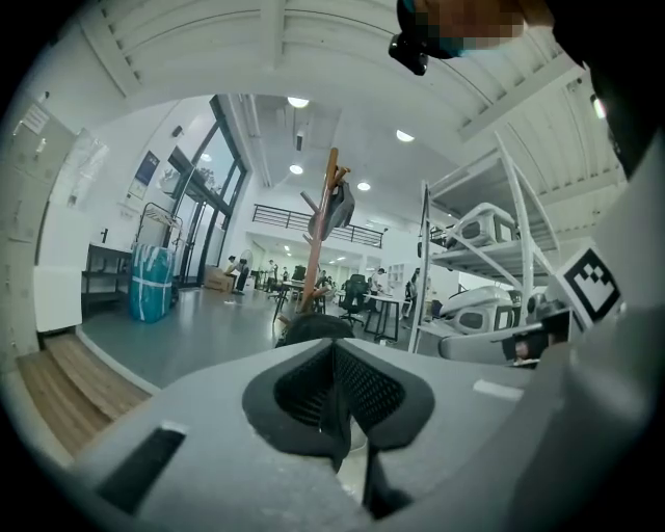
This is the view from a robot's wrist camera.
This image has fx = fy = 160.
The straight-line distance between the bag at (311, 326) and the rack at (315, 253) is 0.2 meters.
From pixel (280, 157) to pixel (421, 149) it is 4.7 meters.
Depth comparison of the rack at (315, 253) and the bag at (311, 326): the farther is the rack.
